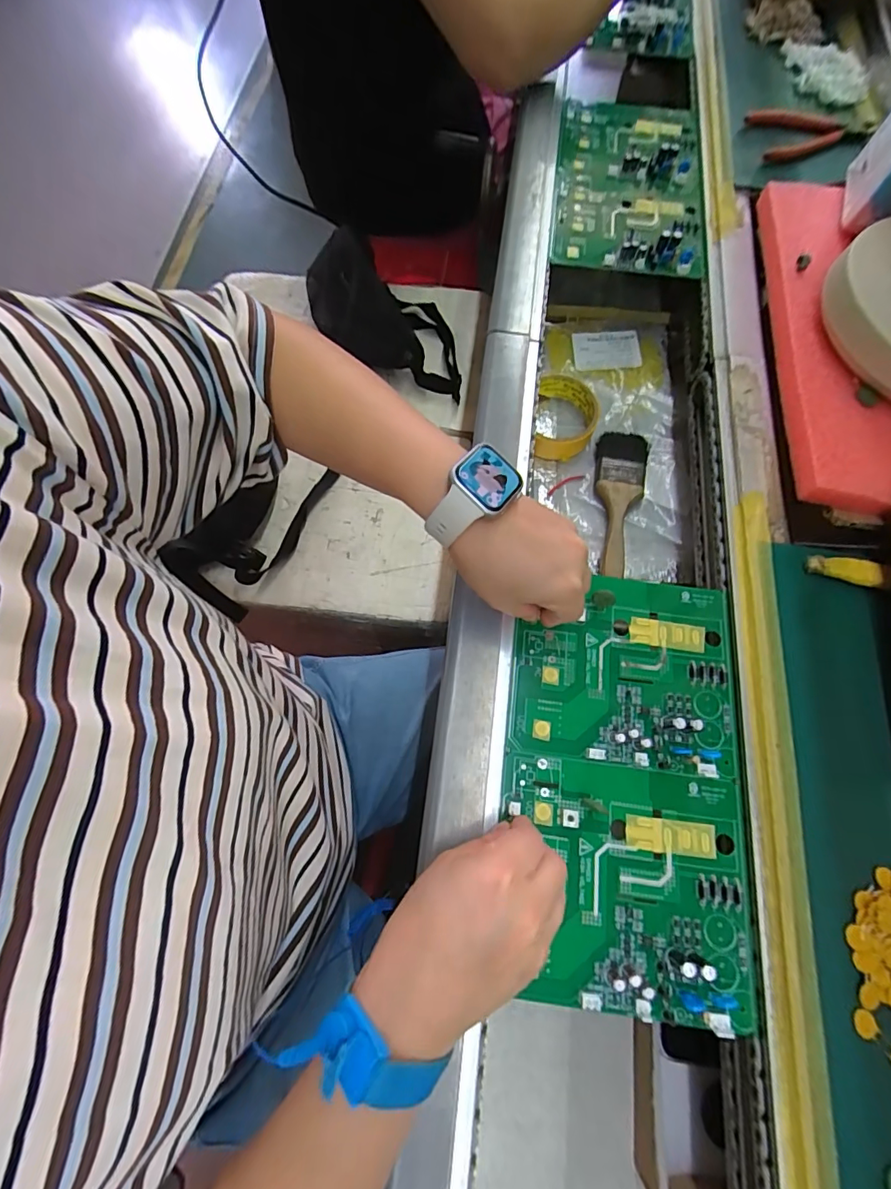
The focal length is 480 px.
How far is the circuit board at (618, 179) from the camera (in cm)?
54.4
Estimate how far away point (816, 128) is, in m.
0.546
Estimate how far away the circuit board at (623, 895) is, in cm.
30.3
